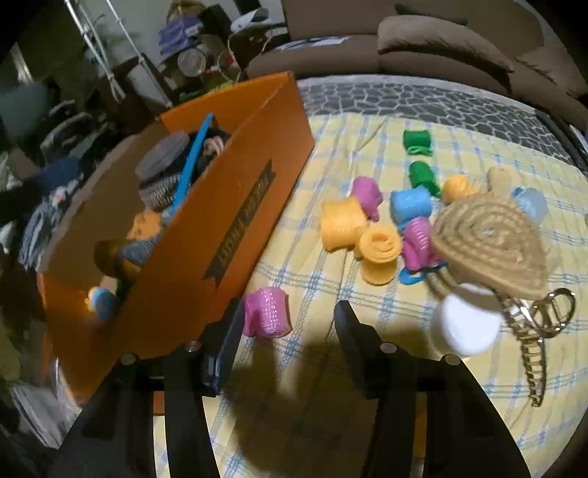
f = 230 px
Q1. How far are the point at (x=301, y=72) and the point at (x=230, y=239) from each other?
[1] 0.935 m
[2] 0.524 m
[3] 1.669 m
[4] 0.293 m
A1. 1

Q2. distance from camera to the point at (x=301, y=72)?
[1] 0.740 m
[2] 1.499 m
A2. 1

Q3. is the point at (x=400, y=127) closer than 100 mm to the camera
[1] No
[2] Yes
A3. 1

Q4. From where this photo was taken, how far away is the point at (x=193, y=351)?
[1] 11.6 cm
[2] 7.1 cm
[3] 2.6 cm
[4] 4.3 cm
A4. 2

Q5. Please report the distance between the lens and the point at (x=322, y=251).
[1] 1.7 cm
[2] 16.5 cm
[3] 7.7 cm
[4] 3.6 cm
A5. 2

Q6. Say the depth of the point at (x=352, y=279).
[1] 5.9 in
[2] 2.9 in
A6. 1

